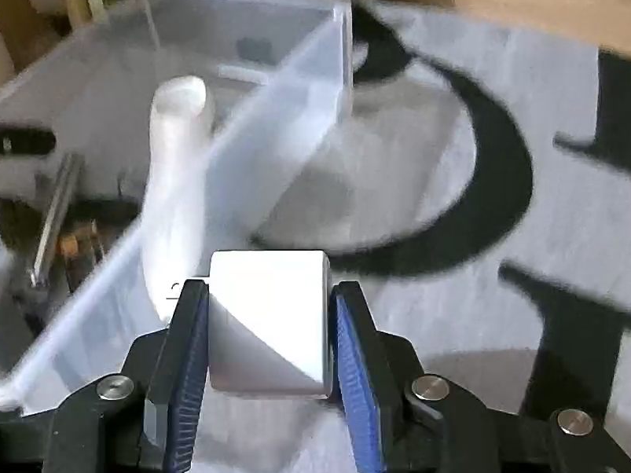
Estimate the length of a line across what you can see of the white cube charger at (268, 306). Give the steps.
Real size ≈ 3.6 cm
Endpoints: (267, 250), (271, 397)
Apparent size = sqrt((271 - 267)^2 + (397 - 250)^2) = 147 px
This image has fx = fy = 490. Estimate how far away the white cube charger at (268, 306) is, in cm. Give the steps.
Depth = focal length * real size / apparent size = 490 * 3.6 / 147 = 12.0 cm
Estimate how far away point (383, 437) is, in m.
0.065
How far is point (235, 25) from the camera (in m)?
0.309
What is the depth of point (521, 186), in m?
0.247
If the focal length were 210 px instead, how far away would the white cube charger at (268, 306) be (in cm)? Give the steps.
Depth = focal length * real size / apparent size = 210 * 3.6 / 147 = 5.1 cm
